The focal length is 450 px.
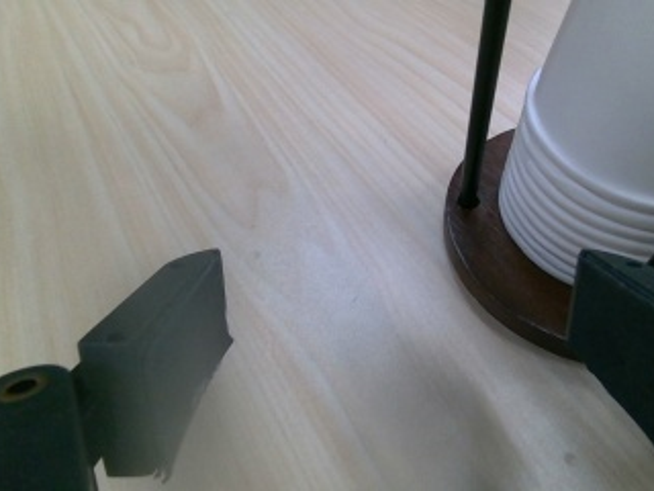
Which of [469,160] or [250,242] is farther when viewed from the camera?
[250,242]

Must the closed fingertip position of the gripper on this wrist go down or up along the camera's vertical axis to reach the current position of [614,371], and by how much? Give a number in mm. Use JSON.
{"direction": "down", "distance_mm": 17}

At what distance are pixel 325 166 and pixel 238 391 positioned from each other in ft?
0.350

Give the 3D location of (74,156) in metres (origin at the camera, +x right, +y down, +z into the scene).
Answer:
(-0.127, -0.045, 0.232)

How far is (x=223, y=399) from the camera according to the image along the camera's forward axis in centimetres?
15.0

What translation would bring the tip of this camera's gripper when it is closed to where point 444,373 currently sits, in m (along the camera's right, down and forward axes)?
(0.023, 0.036, 0.033)

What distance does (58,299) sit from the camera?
18.2 centimetres

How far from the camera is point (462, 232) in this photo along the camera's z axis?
0.164 meters

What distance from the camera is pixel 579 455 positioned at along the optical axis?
126mm

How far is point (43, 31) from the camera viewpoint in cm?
31.5

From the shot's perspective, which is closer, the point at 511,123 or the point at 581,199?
the point at 581,199

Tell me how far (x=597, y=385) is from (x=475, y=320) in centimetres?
4.3

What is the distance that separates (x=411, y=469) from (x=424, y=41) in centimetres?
23.0

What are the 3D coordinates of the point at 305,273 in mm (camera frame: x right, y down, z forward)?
(-8, 11, 175)

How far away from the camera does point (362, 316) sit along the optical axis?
16.1cm

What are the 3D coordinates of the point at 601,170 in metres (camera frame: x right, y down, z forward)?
(0.072, -0.020, 0.111)

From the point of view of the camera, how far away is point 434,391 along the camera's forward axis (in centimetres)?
14.2

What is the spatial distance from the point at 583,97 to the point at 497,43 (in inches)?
1.05

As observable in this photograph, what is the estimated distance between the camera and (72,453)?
0.165ft

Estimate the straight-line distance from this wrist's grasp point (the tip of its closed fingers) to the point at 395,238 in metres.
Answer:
0.069

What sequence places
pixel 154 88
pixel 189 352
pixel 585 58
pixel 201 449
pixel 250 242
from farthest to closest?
1. pixel 154 88
2. pixel 250 242
3. pixel 201 449
4. pixel 585 58
5. pixel 189 352

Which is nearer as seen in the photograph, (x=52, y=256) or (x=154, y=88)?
(x=52, y=256)

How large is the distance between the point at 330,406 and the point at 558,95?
0.377 ft

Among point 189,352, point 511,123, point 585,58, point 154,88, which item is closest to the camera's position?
point 189,352

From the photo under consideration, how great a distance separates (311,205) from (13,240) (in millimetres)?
132

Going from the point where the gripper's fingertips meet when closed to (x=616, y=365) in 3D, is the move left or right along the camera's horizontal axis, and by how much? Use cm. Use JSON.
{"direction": "right", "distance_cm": 3.7}

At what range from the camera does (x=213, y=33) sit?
29.0cm
